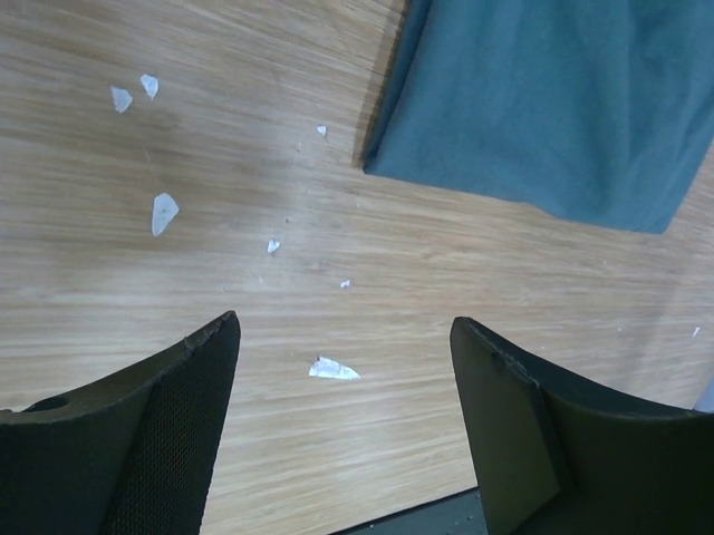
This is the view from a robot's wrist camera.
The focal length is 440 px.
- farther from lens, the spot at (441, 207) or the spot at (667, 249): The spot at (667, 249)
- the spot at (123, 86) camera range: 141 millimeters
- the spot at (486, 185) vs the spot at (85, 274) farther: The spot at (486, 185)
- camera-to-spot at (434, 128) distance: 196 millimeters
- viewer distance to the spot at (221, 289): 188 millimeters
